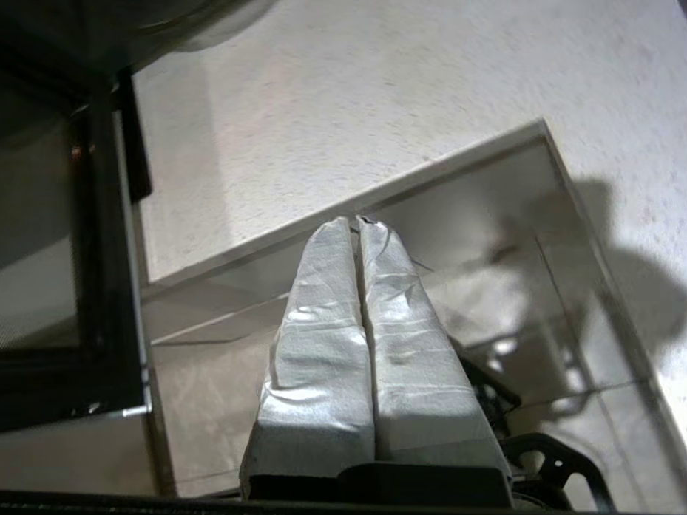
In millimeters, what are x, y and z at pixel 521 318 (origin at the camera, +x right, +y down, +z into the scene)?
(153, 53, 424)

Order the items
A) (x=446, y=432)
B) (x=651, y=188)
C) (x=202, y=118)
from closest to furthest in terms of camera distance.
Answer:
(x=446, y=432), (x=651, y=188), (x=202, y=118)

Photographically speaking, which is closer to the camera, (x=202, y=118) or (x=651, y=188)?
(x=651, y=188)

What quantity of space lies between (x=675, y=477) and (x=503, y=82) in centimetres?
33.3

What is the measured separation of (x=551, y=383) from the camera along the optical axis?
0.410 metres

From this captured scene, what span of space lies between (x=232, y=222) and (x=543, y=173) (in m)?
0.292

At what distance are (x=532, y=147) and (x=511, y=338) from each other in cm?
16.2

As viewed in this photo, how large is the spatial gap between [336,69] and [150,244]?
0.906 ft

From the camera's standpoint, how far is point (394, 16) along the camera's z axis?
17.31 inches

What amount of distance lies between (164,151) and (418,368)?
0.513m

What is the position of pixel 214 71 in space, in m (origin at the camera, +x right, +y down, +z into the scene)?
(-0.141, -0.203, 0.509)

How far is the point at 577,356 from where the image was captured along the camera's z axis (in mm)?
401

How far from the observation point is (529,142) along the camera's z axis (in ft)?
1.303

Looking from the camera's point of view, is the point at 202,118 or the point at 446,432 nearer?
the point at 446,432

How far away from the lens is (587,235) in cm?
38.7

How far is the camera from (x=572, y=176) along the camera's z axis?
38.5 cm

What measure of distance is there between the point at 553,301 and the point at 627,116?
0.154 m

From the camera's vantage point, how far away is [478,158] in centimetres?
40.7

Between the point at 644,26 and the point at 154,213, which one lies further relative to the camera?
the point at 154,213

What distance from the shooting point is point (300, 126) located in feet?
1.530

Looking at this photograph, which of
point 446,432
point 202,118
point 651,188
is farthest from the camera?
point 202,118

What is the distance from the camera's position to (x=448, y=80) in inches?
16.34

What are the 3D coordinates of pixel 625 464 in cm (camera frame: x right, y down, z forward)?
(21.8, 16.0, 38.1)
